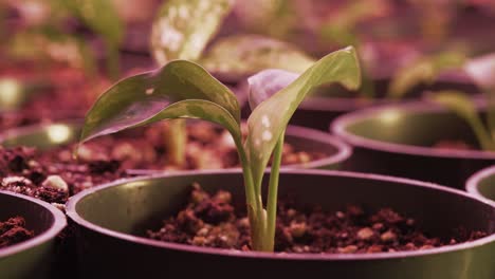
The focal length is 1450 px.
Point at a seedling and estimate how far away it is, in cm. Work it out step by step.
Position in the image: (222, 111)
Edge pixels: (93, 105), (355, 88)
Apparent size = sqrt((355 - 93)^2 + (105 - 88)^2) = 263 px
Actual size ≈ 6.2 cm
Depth = focal length * actual size / apparent size = 1450 * 6.2 / 263 = 34.2 cm
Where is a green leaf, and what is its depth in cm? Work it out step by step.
Position in the image: (158, 98)
Edge pixels: (86, 115), (221, 84)
Apparent size = sqrt((221 - 86)^2 + (115 - 84)^2) = 139 px
Actual size ≈ 3.3 cm
Depth = focal length * actual size / apparent size = 1450 * 3.3 / 139 = 34.4 cm
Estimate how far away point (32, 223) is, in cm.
34.5
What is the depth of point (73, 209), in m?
0.342
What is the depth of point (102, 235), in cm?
32.6
